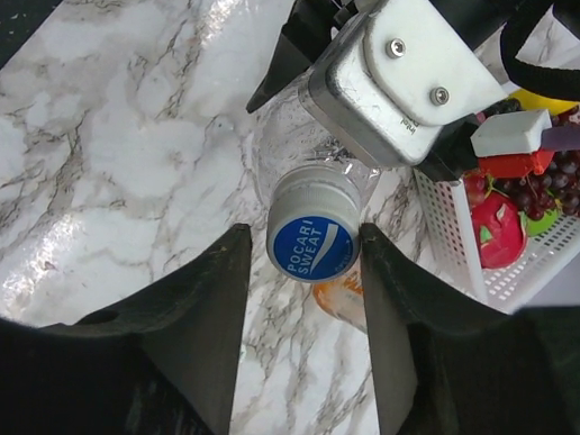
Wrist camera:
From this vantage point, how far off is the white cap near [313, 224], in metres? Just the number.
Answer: 0.133
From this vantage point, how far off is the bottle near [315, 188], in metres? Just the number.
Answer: 0.141
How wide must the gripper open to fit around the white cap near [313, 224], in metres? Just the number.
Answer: 0.028
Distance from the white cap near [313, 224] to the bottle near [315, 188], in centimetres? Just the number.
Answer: 1.3
